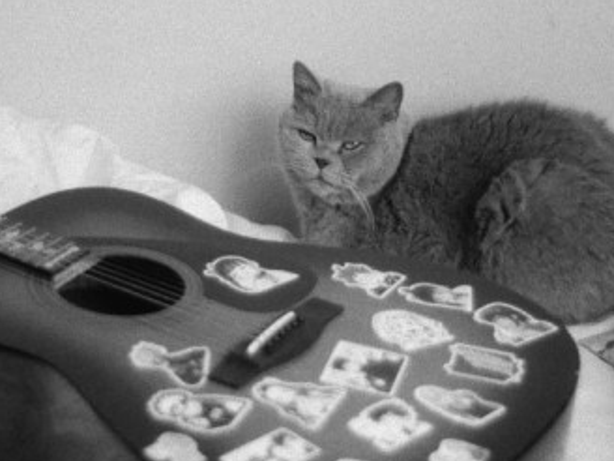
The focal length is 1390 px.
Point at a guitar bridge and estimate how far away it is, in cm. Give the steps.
Location: (276, 343)
Opposite edges: (216, 381), (336, 304)
Apparent size = sqrt((336 - 216)**2 + (381 - 304)**2) = 143 px
Real size ~ 10.9 cm
Depth = focal length * real size / apparent size = 1390 * 10.9 / 143 = 106.0 cm
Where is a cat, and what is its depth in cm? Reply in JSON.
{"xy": [502, 197], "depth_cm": 135.9}
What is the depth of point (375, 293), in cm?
114.3
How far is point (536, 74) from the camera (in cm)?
150.6
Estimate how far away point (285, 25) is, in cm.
150.9
